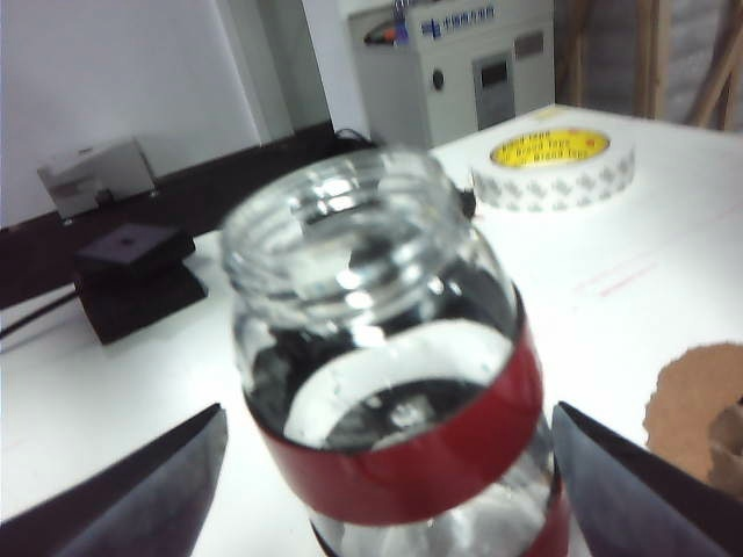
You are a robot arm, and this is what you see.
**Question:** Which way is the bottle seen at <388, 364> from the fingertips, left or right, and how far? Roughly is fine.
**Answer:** Right 0.01 metres

